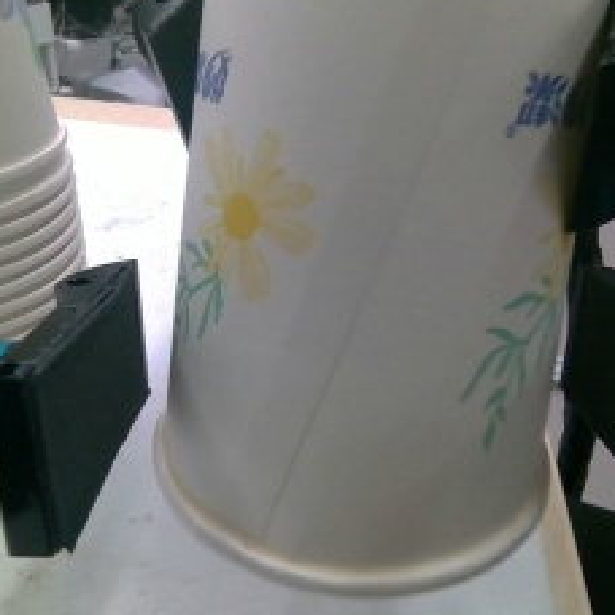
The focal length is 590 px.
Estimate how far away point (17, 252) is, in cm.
15.1
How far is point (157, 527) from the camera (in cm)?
17.8
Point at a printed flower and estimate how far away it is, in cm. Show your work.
Location: (257, 200)
Endpoints: (255, 298), (260, 141)
Size in pixels = sqrt((260 - 255)^2 + (298 - 141)^2) = 157 px
Real size: about 2.2 cm
Distance = focal length * real size / size in pixels = 590 * 2.2 / 157 = 8.3 cm
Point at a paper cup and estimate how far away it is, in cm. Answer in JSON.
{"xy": [352, 457], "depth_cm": 8.6}
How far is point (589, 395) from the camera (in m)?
0.094
